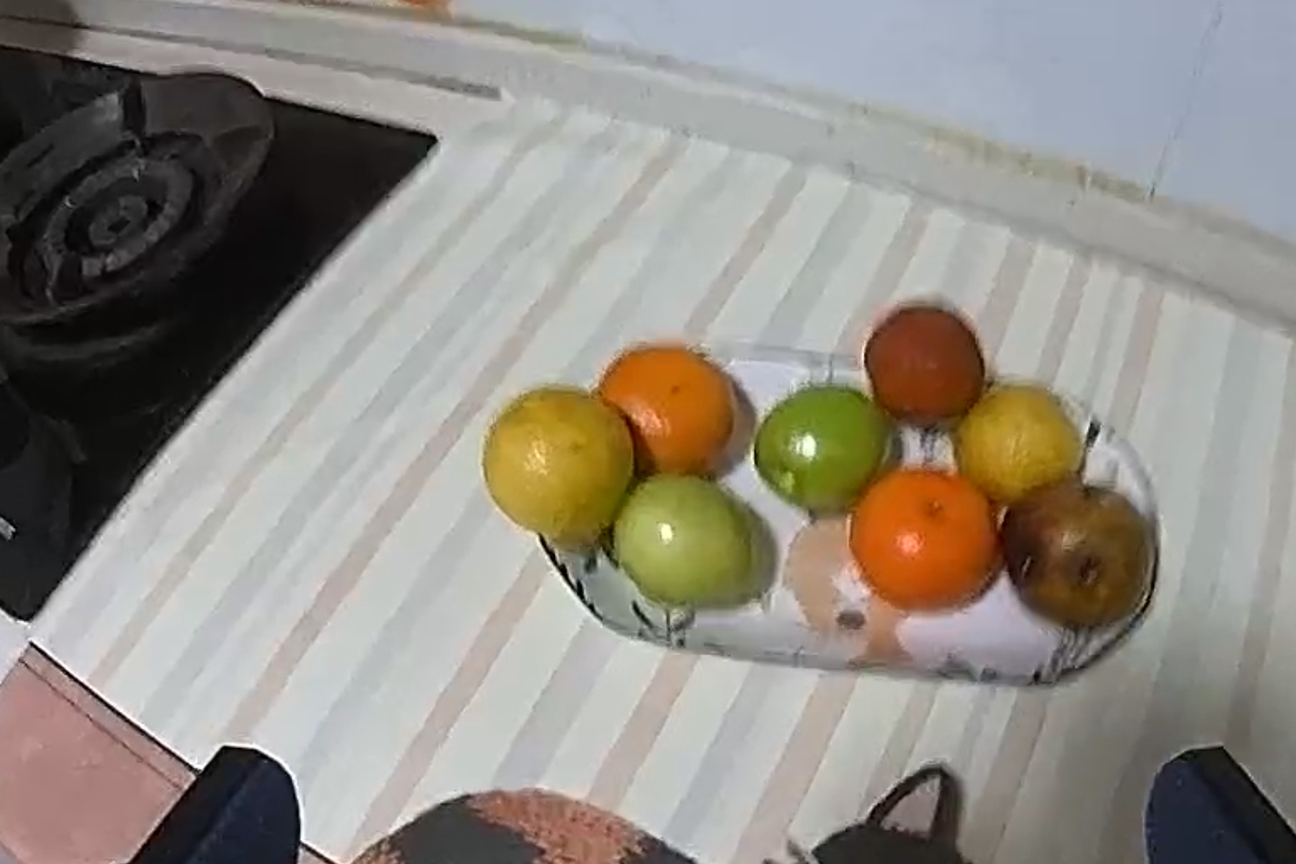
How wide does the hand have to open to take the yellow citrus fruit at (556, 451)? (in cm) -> 6.0cm, roughly.
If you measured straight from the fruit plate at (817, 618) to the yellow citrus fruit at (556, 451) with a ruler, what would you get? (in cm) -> Looks like 13.3cm.
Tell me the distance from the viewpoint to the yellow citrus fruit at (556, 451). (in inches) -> Its depth is about 15.8in.
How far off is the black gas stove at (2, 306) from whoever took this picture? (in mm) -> Its depth is about 531mm.
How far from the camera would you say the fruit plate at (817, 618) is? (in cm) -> I'd estimate 44.0cm.
